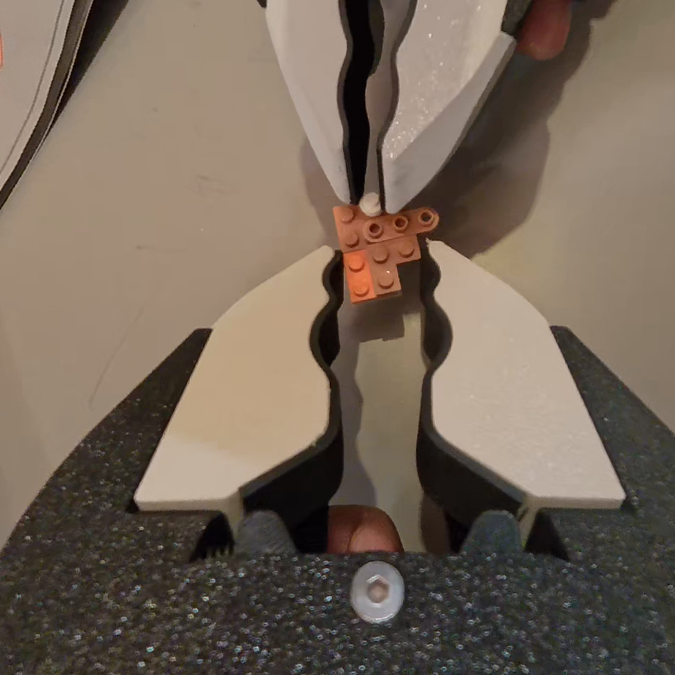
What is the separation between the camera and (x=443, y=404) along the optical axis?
7.8 cm

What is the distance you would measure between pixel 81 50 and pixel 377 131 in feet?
0.510

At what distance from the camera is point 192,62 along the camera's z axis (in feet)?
0.665

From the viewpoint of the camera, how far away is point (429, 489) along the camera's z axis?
0.079 m

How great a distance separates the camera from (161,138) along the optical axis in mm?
198

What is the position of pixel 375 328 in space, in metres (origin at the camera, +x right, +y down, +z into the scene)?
(0.016, -0.005, 0.162)

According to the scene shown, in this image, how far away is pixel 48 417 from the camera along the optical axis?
18.3 centimetres

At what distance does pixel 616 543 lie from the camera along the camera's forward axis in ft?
0.190

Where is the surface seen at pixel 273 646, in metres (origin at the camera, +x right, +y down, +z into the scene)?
(-0.006, 0.030, 0.051)

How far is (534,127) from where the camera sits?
0.531ft

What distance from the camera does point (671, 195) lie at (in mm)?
146

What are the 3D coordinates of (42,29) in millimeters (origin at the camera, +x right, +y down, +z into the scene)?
(-131, -141, 203)

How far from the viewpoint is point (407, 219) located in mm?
134
